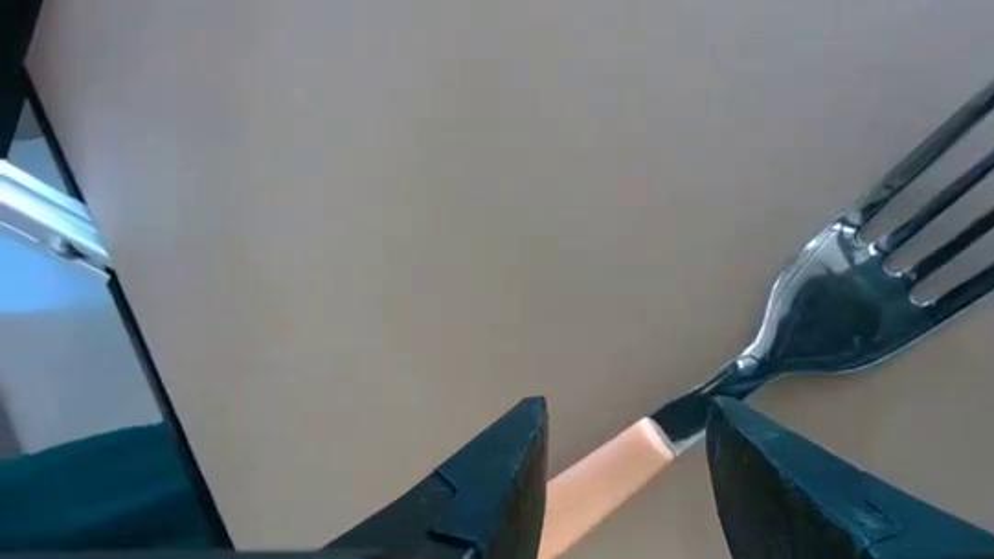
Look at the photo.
- Left or right: which way must the jaws travel to line up with the fork? Reply in plain English.
- That's right.
- For the fingertips to meet the orange handle, what sideways, vertical and forward/back shift is required? Reply in plain English.
- 0.9 centimetres to the left, 2.4 centimetres down and 1.7 centimetres forward to get there.
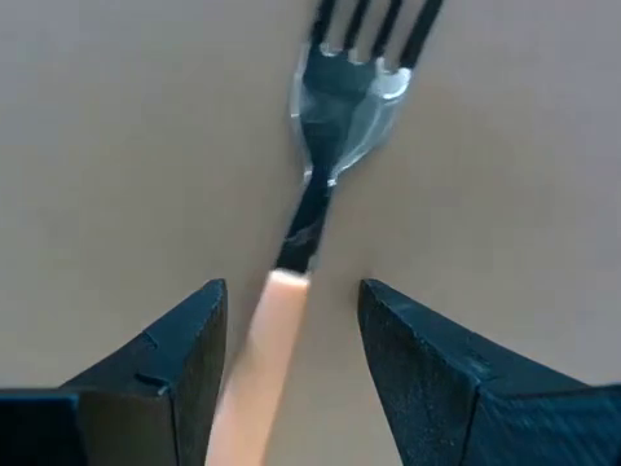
- Left or right: which way must the jaws travel to line up with the fork at pixel (347,92)? Reply in plain English.
- That's right.
